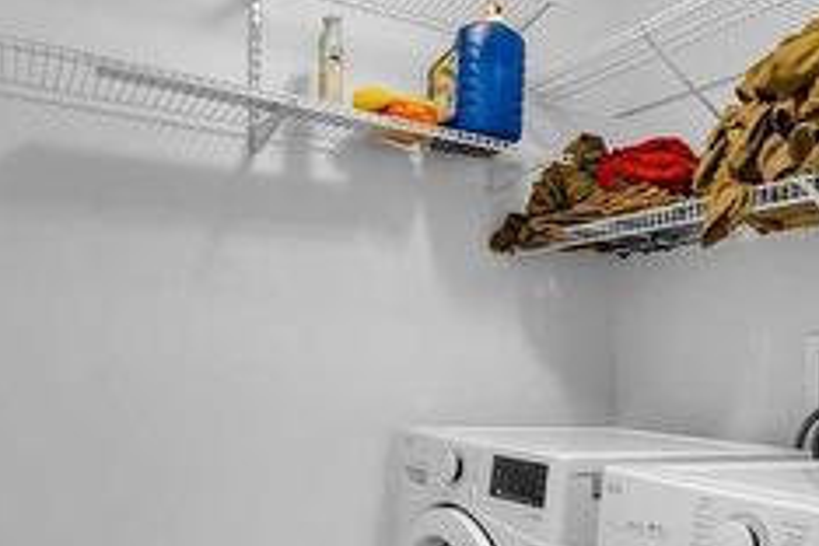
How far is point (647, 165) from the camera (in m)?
1.945
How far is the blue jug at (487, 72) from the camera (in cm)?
198.6
